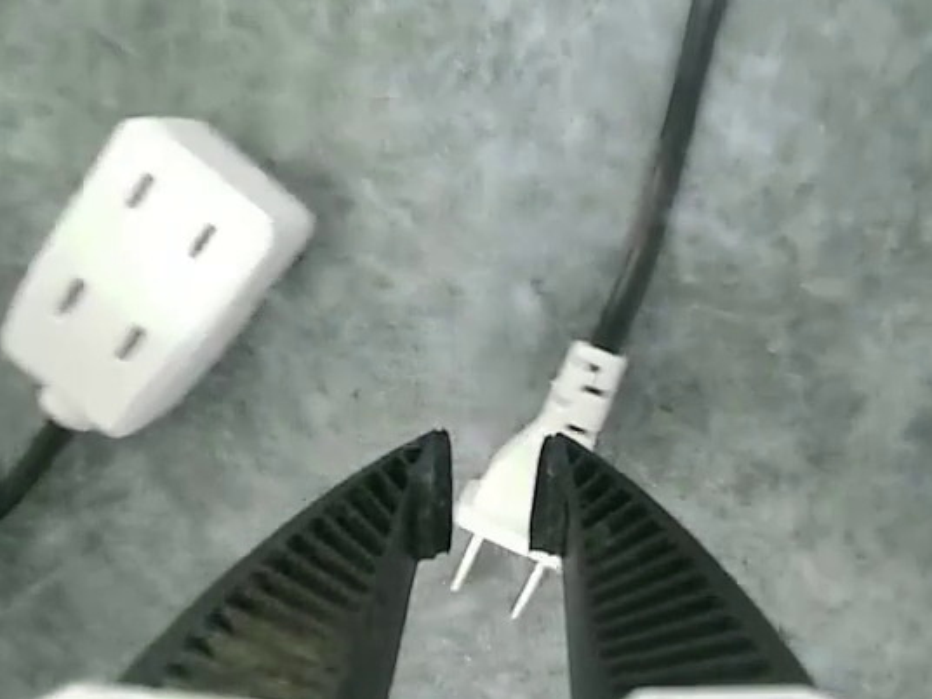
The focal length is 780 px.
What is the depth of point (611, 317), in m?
0.143
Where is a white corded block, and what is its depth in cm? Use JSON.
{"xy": [166, 251], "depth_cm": 12.4}
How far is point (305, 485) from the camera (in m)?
0.152
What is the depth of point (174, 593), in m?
0.157
